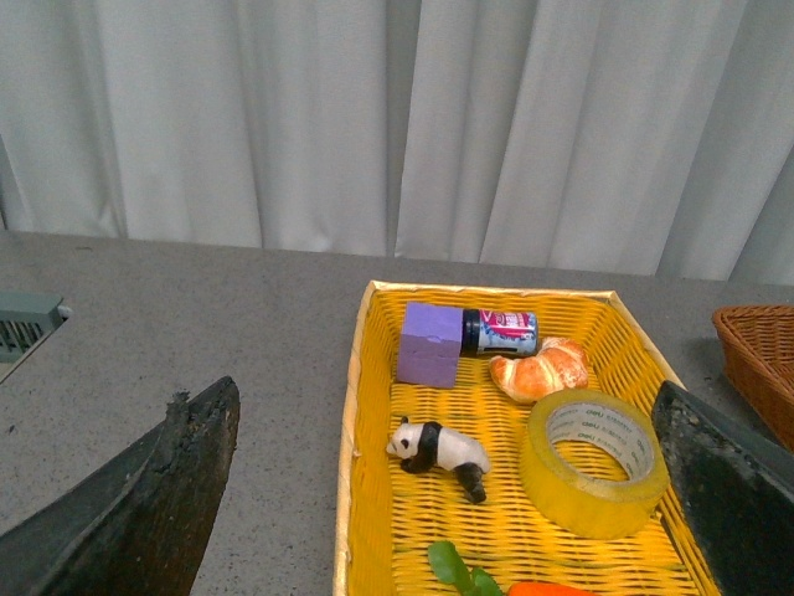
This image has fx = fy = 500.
The left/right gap between the gripper fingers and the tape seen at (597, 508) measures 0.133 metres right.
Depth-wise, along the approach, the tape seen at (597, 508) lies in front of the fingers by 0.152 metres.
Seen from the wrist camera, the tape seen at (597, 508) sits off the gripper axis vertically, at 0.233 metres down.
